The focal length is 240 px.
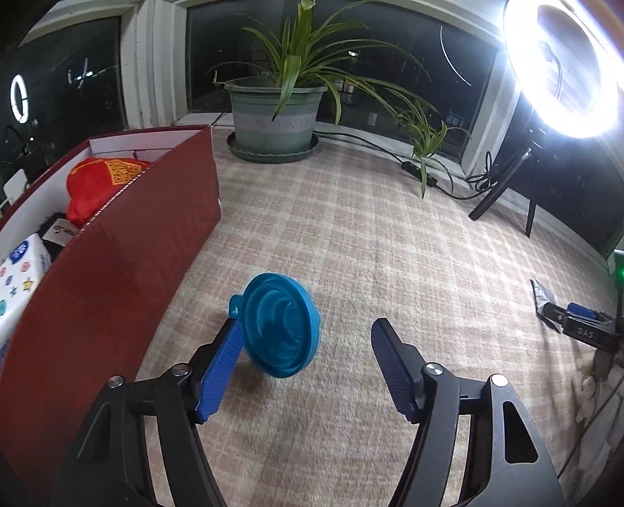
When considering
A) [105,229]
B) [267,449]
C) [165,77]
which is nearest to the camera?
[105,229]

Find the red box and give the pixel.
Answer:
(117,273)

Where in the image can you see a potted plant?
(275, 117)

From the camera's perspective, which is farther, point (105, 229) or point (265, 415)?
point (265, 415)

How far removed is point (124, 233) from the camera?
10.4 cm

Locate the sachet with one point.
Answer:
[544, 295]

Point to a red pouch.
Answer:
(100, 183)

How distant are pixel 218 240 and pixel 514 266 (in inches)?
14.96

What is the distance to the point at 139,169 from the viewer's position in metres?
0.146

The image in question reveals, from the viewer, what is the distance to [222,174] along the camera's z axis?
0.301 m

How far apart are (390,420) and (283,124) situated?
342 millimetres

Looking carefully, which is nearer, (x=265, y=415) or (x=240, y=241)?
(x=265, y=415)

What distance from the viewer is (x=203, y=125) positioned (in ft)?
0.531

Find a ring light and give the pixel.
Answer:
(562, 66)

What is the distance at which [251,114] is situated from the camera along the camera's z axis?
0.896ft

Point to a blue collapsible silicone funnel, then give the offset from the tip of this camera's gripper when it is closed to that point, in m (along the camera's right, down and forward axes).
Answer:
(282, 326), offset (-0.017, 0.010, 0.024)

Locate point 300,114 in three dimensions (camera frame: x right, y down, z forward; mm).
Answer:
(-9, -196, 284)

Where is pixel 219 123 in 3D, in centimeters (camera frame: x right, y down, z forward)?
(-18.5, -28.6, 42.5)

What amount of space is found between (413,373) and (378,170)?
0.347 meters

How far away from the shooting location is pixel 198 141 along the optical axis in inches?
6.09

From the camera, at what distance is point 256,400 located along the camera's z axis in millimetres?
131

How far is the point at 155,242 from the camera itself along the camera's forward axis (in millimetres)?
136

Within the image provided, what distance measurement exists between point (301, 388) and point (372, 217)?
19.9cm
